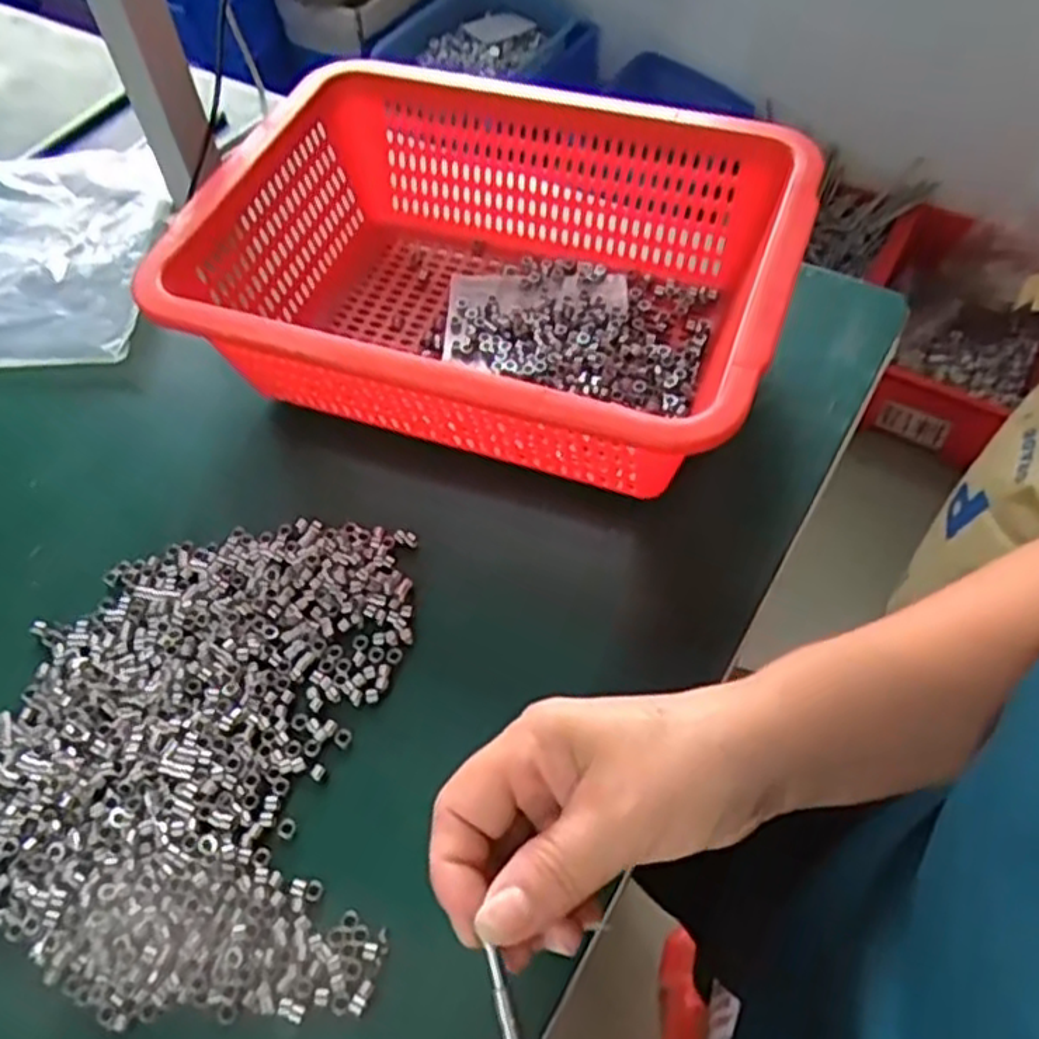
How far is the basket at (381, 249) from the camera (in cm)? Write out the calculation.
Edges: (210, 175), (782, 332)
Actual size ~ 32.6 cm
Size in the image = sqrt((782 - 210)**2 + (332 - 175)**2) = 593 px
Focal length ~ 870 px
Depth = focal length * actual size / size in the image = 870 * 32.6 / 593 = 47.8 cm
